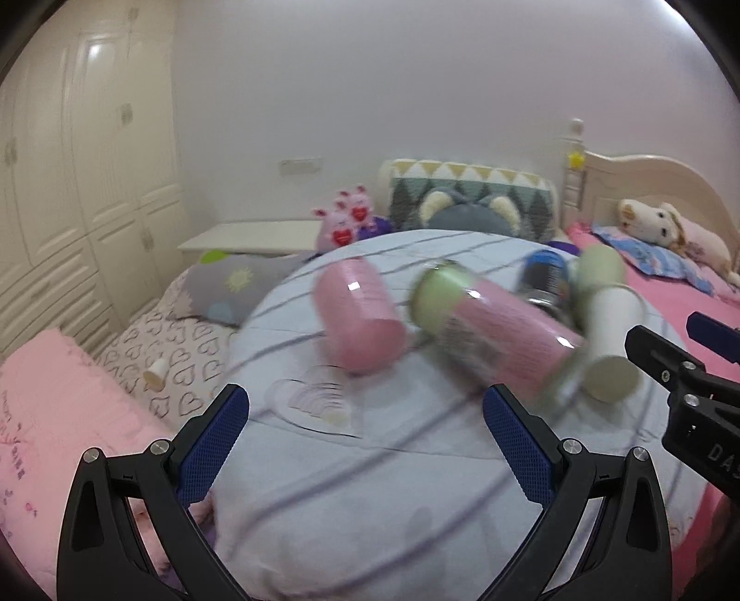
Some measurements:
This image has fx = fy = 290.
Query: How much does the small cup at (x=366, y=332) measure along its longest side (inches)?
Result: 3.5 in
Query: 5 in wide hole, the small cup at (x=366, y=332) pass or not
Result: Yes
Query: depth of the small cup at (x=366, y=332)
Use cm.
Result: 18.6 cm
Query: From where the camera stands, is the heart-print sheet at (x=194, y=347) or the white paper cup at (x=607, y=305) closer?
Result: The white paper cup
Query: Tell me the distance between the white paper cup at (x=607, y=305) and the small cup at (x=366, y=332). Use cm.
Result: 20.8 cm
